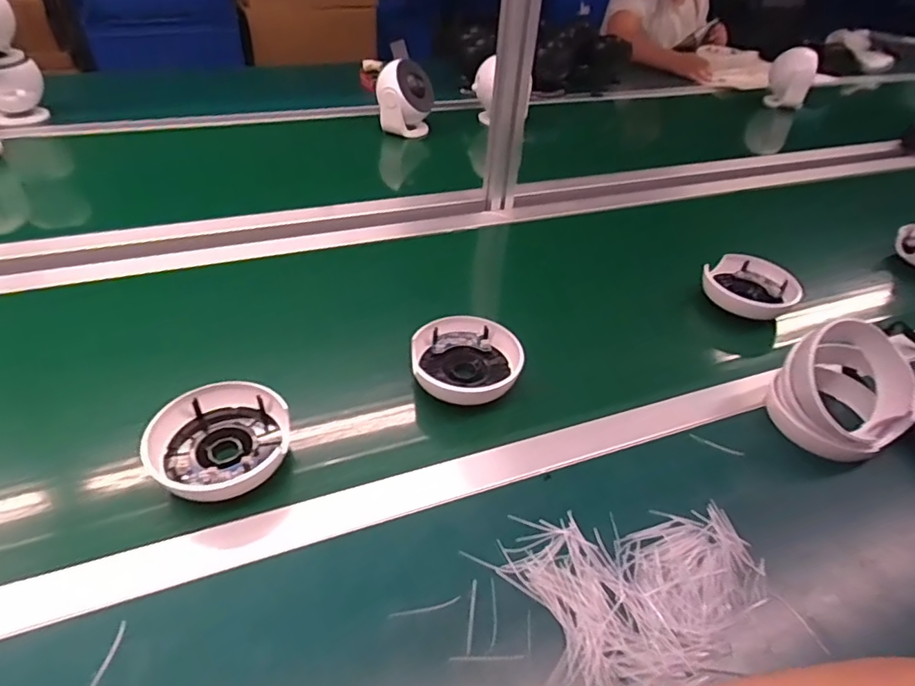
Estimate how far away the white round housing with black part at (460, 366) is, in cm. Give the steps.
Edge pixels: (410, 359), (525, 359)
Real size ≈ 12.0 cm
Apparent size = 525 − 410 = 115 px
Focal length ≈ 550 px
Distance from the camera = focal length × real size ÷ apparent size = 550 × 12.0 ÷ 115 = 57.4 cm
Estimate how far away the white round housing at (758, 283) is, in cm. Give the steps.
Edge pixels: (702, 273), (802, 298)
Real size ≈ 13.6 cm
Apparent size = √((802 − 702)² + (298 − 273)²) = 103 px
Distance from the camera = focal length × real size ÷ apparent size = 550 × 13.6 ÷ 103 = 72.6 cm
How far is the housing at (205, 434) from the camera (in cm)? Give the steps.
Edge pixels: (140, 441), (290, 441)
Real size ≈ 13.0 cm
Apparent size = 290 − 140 = 150 px
Distance from the camera = focal length × real size ÷ apparent size = 550 × 13.0 ÷ 150 = 47.7 cm
